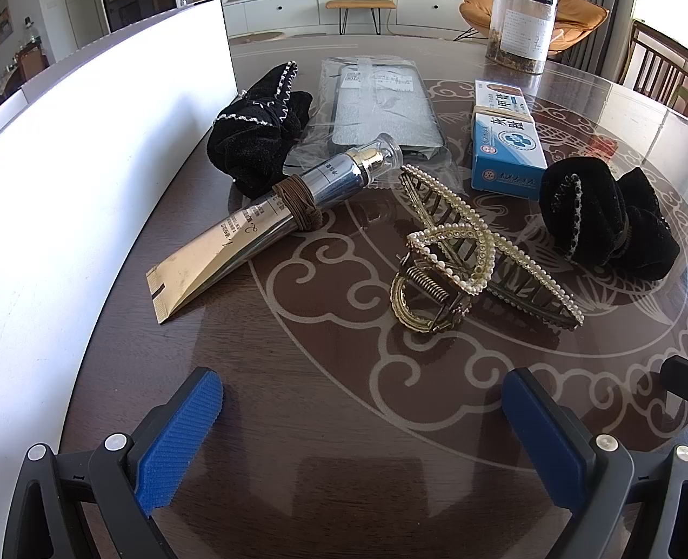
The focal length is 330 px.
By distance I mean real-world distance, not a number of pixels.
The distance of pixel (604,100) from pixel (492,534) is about 48.8 cm.
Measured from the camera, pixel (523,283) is 12.8 cm away.
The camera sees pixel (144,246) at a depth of 15.9 cm.
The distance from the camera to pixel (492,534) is 7.8 cm.
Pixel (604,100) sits 29.0 cm from the camera.
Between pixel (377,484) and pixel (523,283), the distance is 10.0 cm.
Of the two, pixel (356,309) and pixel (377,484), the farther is pixel (356,309).
